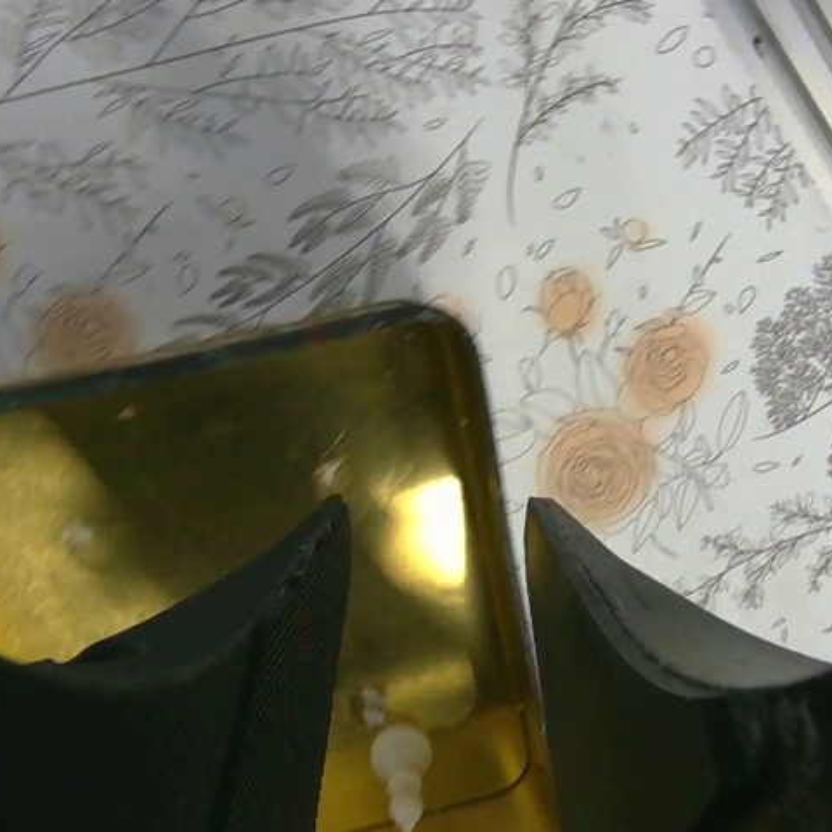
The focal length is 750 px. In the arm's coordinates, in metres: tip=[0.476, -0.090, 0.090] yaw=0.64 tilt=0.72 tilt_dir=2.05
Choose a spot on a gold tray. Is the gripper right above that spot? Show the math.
Gold tray: pixel (11, 519)
Spot straight below the gripper: (407, 443)
Offset right in the image ~ -0.115 m
Offset up in the image ~ -0.019 m
Image right, in the arm's axes = (cos(yaw), sin(yaw)) = (cos(0.64), sin(0.64)) = (0.802, 0.597)
Image up, in the arm's axes = (-sin(yaw), cos(yaw)) = (-0.597, 0.802)
Move = offset right * image right + offset up * image up = -0.115 * (0.802, 0.597) + (-0.019) * (-0.597, 0.802) = (-0.081, -0.084) m
New position = tip + move = (0.476, -0.090) + (-0.081, -0.084) = (0.395, -0.174) m
Distance to move = sqrt((-0.081)**2 + (-0.084)**2) = 0.117 m
Lined up (within 0.02 m)? 0.117 >= 0.02, so no
